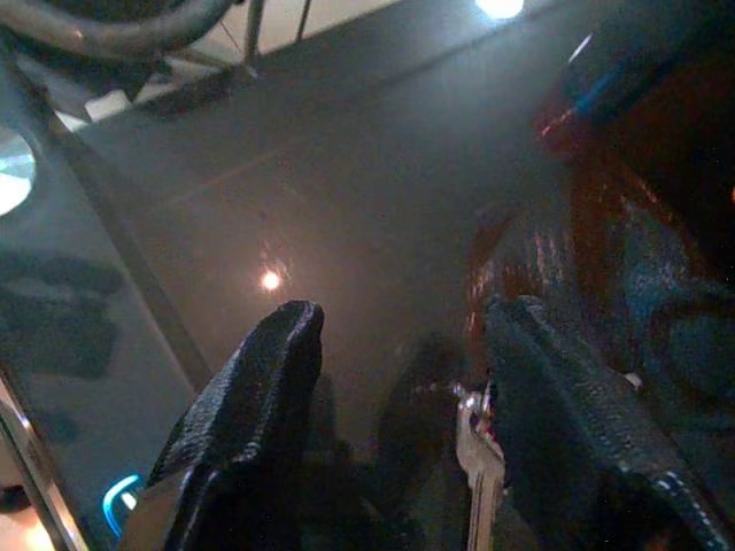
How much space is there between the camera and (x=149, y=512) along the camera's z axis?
5.8 cm

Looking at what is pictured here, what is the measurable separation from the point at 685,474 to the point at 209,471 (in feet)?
0.20

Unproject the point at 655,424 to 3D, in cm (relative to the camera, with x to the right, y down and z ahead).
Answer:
(4.1, 2.2, 6.6)

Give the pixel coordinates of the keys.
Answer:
(477,454)

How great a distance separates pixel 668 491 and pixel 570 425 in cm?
1.3

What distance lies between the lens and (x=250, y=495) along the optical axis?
0.06 metres

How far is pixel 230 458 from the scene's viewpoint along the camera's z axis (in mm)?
60

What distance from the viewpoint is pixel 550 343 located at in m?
0.08

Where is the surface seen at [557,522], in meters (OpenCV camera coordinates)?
(0.028, 0.038, 0.069)

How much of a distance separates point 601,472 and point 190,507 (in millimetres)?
52

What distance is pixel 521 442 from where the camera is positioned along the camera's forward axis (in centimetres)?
8.2

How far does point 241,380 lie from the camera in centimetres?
7.3

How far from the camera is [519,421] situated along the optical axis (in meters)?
0.08

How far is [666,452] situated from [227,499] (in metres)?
0.06

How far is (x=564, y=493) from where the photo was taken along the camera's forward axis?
67 mm
